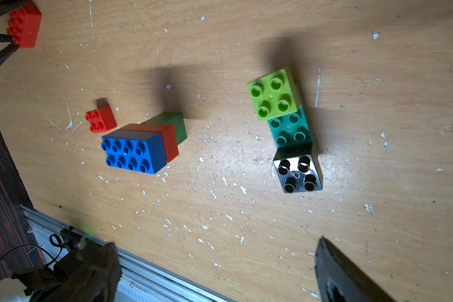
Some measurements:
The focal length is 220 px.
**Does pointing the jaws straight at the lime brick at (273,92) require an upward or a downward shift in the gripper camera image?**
up

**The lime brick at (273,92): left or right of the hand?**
right

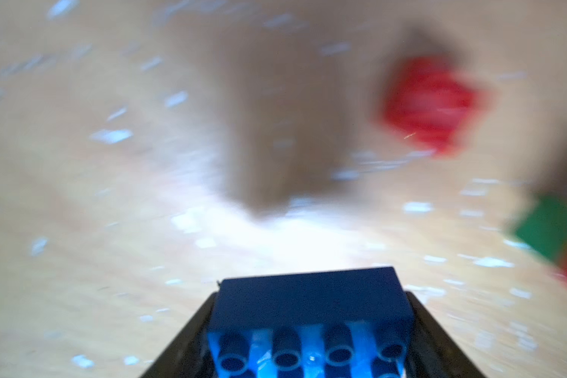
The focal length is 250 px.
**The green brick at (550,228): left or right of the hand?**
right

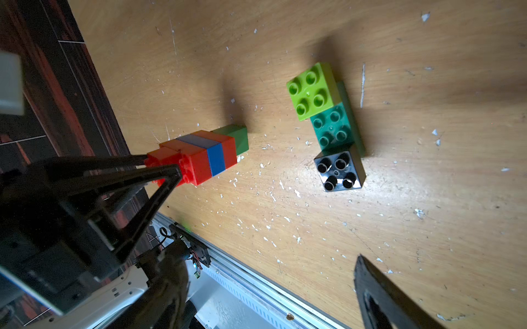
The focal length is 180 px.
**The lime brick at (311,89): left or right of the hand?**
right

